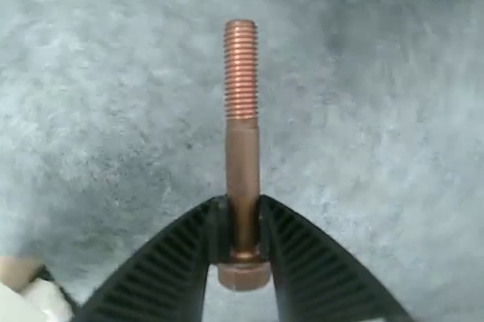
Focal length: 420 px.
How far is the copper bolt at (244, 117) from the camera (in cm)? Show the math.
True size ≈ 7.9 cm
Endpoints: (244, 19), (244, 289)
Apparent size = 289 − 19 = 270 px
Distance from the camera = focal length × true size / apparent size = 420 × 7.9 / 270 = 12.3 cm
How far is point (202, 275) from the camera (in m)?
0.106
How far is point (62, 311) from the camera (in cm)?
23.7
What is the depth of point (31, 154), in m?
0.208
